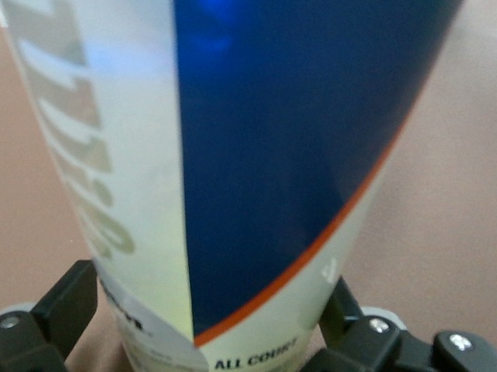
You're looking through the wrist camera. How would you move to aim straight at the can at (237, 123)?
Right by 1.2 cm and up by 7.5 cm
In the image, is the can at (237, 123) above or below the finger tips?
Above
